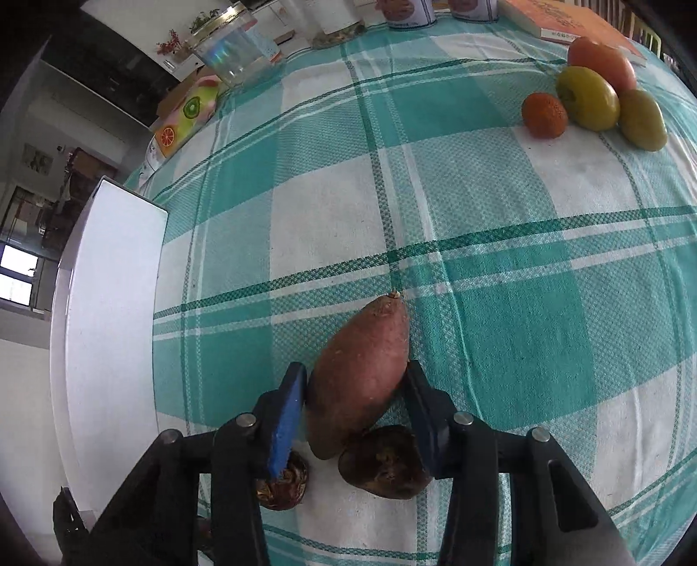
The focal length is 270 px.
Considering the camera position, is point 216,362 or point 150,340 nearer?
point 216,362

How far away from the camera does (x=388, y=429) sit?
10.0cm

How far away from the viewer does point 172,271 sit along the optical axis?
217mm

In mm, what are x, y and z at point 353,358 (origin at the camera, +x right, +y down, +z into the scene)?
(0, 23, 103)

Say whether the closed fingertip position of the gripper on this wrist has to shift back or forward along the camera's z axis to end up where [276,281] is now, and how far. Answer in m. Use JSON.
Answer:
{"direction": "forward", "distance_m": 0.035}

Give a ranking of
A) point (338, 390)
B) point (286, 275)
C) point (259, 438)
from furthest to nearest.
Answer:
point (286, 275)
point (338, 390)
point (259, 438)

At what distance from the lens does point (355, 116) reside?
172mm

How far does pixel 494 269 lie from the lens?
0.119 metres

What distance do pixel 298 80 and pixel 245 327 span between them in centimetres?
26.3

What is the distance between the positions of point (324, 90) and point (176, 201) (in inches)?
7.94

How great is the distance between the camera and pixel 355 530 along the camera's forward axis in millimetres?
113

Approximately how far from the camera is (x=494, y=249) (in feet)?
0.394

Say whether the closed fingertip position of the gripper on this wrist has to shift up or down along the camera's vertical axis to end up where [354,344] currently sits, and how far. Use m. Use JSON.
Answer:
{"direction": "up", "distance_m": 0.019}

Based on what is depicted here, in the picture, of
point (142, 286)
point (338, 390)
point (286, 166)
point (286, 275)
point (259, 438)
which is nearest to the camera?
point (259, 438)

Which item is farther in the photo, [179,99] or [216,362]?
[179,99]

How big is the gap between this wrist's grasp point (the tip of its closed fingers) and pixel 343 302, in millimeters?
38

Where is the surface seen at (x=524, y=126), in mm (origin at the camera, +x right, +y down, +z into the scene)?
(114, -115, 123)

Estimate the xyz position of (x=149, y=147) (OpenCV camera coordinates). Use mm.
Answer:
(-318, -239, 278)

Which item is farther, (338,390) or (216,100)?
(216,100)

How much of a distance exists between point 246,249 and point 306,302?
69 millimetres

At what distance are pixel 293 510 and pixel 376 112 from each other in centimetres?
28.2

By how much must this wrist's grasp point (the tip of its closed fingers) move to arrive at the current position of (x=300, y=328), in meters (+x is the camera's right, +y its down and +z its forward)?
(-0.031, -0.020, 0.022)

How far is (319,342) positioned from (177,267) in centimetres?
17.2

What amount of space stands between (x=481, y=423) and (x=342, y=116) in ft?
0.714

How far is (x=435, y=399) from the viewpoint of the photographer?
3.46 inches

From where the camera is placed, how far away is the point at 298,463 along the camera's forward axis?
0.125 meters

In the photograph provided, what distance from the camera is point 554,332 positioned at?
102 millimetres
